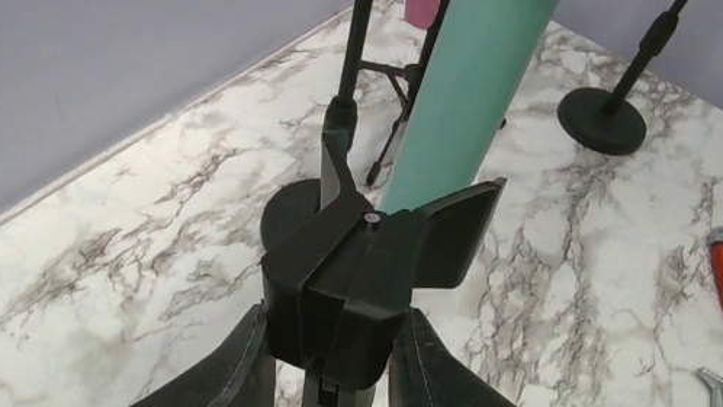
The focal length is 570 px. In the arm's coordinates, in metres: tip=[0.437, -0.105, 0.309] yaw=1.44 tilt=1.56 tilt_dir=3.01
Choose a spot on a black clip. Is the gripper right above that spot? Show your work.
Black clip: pixel (349, 281)
Where the gripper would land: (342, 322)
Offset right in the picture ~ -0.001 m
Offset up in the picture ~ -0.007 m (measured in the arm's xy plane; from this camera angle, the point appears above the landing spot)
Picture right, in the arm's axes = (cos(yaw), sin(yaw)) = (cos(1.44), sin(1.44)) = (0.130, 0.991)
Picture up, in the arm's axes = (-sin(yaw), cos(yaw)) = (-0.991, 0.130)
Move = offset right * picture right + offset up * picture up = -0.001 * (0.130, 0.991) + (-0.007) * (-0.991, 0.130) = (0.007, -0.002) m
Goal = tip + move = (0.437, -0.105) + (0.007, -0.002) = (0.444, -0.107) m
Distance to move = sqrt(0.007**2 + (-0.002)**2) = 0.007 m
Lined up (within 0.02 m)? 0.007 < 0.02, so yes
